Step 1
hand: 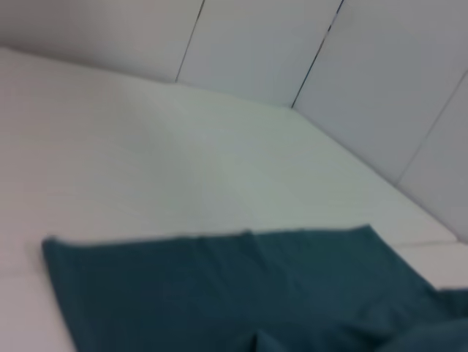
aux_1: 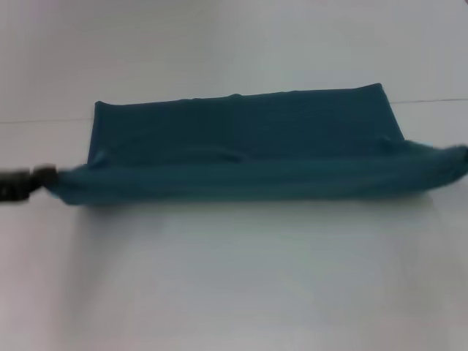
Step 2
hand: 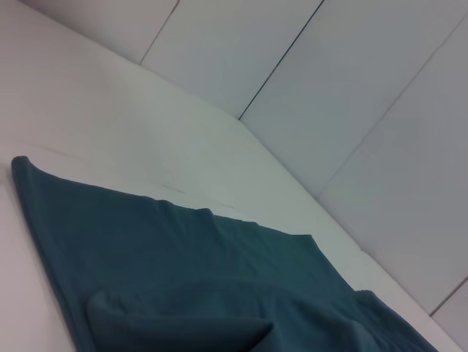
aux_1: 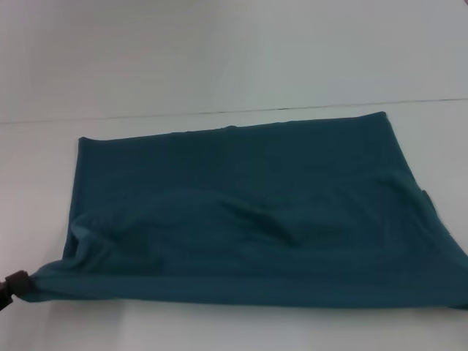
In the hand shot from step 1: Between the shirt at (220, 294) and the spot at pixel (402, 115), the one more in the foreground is the shirt at (220, 294).
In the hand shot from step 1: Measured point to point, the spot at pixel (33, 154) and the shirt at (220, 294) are 29.1 cm apart.
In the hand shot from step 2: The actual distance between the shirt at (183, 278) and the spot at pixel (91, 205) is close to 11.6 cm.
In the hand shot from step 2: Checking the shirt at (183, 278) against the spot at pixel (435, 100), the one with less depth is the shirt at (183, 278).
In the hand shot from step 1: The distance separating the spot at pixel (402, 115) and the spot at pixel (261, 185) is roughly 47.8 cm.
